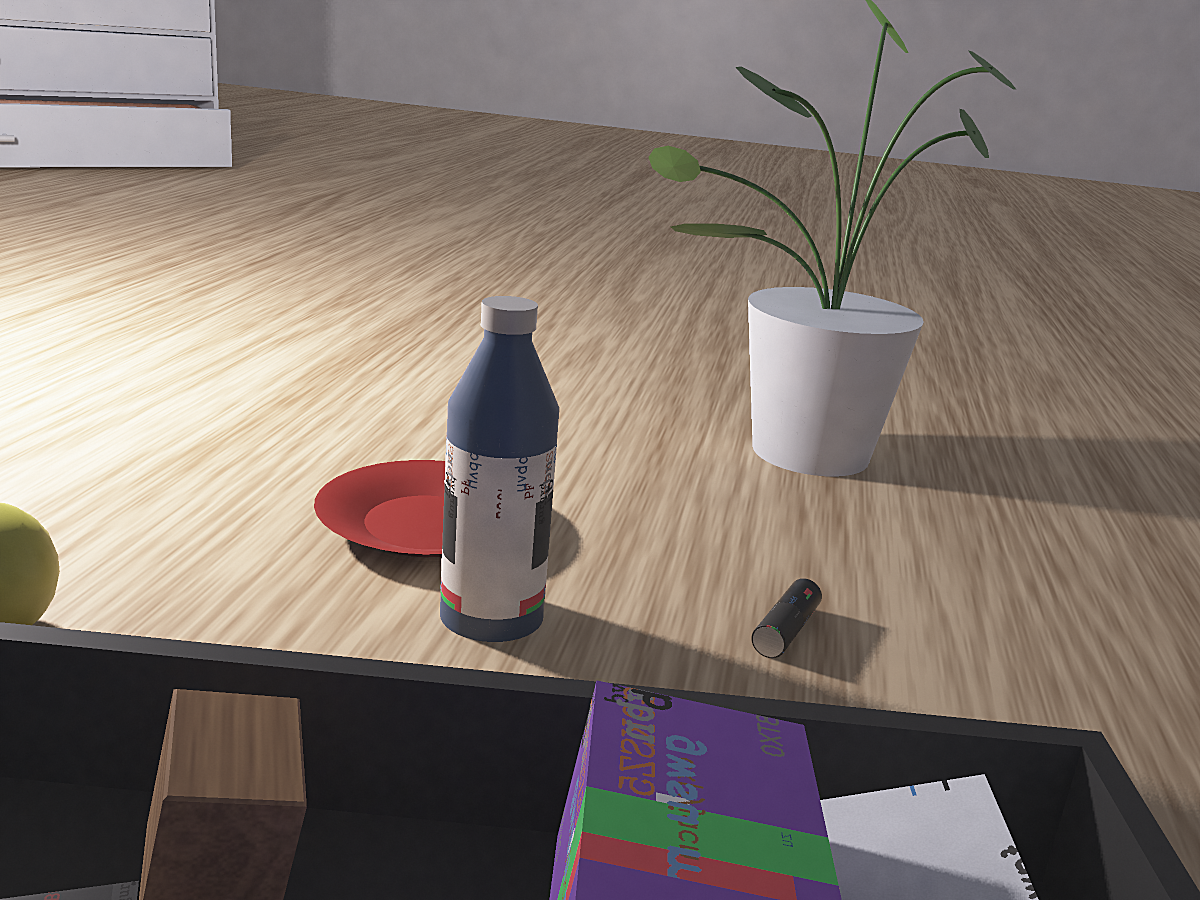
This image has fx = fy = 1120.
### Of the block located at (x=225, y=799) and the battery located at (x=786, y=618), is the latter farther from the camera? Reply YES or NO.
YES.

### Of the bottle located at (x=499, y=481) and the spot at pixel (x=761, y=219), is the latter farther from the camera? Reply YES or NO.
YES.

### Of the spot at pixel (x=88, y=453) and the spot at pixel (x=475, y=812), is the latter farther from the camera? Reply YES or NO.
NO.

### Of the spot at pixel (x=686, y=821) and the spot at pixel (x=976, y=772), is the latter farther from the camera? Reply YES or NO.
YES.

### Of the spot at pixel (x=1056, y=457) and the spot at pixel (x=58, y=867), is the latter farther from the camera? Reply YES or NO.
NO.

### What's the 3D distance the spot at pixel (x=976, y=772) to the bottle located at (x=499, y=481)? Answer in cm.
The straight-line distance between the spot at pixel (x=976, y=772) and the bottle located at (x=499, y=481) is 27.7 cm.

